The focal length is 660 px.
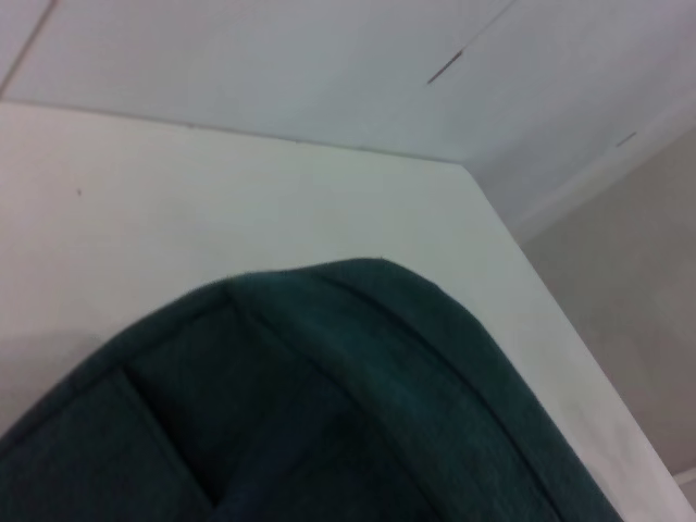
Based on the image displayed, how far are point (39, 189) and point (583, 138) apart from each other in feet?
3.065

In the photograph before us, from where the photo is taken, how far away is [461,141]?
2.748 feet

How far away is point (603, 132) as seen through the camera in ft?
3.700

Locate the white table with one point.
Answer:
(219, 208)

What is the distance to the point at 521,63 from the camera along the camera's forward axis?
0.716 m

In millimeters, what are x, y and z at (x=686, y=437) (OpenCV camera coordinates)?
(828, 417, 1603)

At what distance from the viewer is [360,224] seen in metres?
0.627

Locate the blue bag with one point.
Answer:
[359, 413]

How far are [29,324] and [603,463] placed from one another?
1.938ft

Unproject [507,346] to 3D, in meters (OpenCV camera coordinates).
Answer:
(0.174, 0.086, 0.698)

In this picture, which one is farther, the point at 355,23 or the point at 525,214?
the point at 525,214

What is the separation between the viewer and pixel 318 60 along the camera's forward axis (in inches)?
20.56

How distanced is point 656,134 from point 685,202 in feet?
0.863

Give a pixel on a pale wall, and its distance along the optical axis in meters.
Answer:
(273, 65), 0.499 meters

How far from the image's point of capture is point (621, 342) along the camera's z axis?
1646 mm

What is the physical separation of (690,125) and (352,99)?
113.7 cm

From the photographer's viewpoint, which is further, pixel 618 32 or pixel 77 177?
pixel 618 32

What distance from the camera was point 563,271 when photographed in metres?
1.692

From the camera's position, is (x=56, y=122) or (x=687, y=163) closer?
(x=56, y=122)

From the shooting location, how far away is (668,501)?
2.497 ft
